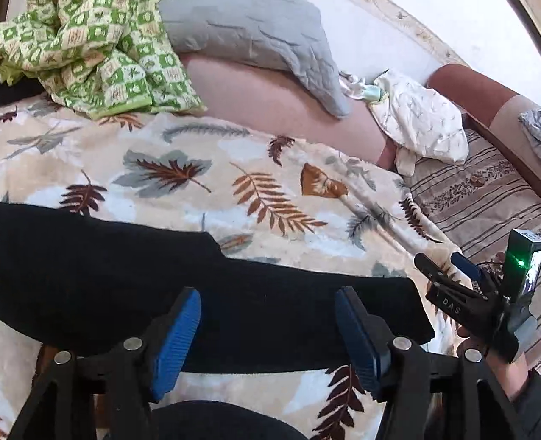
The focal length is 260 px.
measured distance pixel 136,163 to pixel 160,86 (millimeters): 228
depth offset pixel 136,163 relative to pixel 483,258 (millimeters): -82
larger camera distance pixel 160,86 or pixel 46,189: pixel 160,86
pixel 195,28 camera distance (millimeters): 472
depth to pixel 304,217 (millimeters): 431
